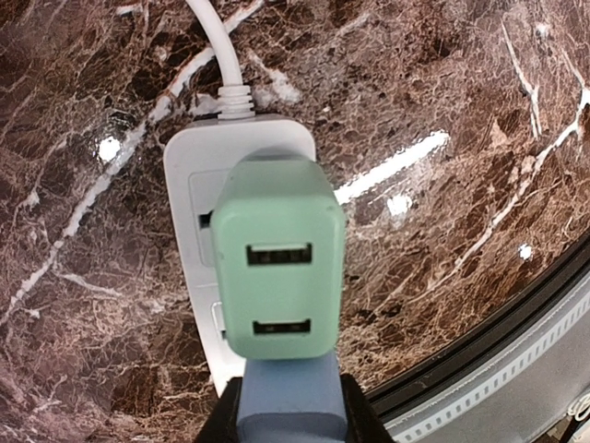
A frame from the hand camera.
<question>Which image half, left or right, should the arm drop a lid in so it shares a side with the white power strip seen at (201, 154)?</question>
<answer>Left</answer>
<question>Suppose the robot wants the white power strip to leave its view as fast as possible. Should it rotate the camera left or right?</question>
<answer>Right</answer>
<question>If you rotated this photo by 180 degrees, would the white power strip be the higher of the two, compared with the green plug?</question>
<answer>No</answer>
